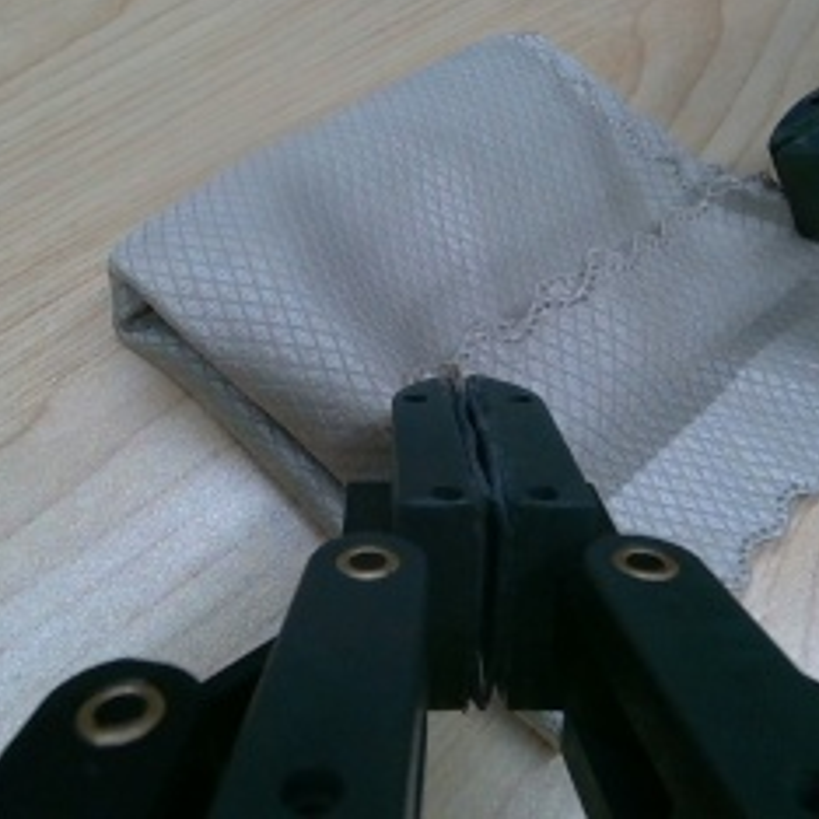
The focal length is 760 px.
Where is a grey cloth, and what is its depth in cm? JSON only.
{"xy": [484, 232], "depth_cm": 13.5}
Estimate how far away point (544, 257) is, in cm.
13.8
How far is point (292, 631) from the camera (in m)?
0.062
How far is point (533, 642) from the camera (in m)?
0.078
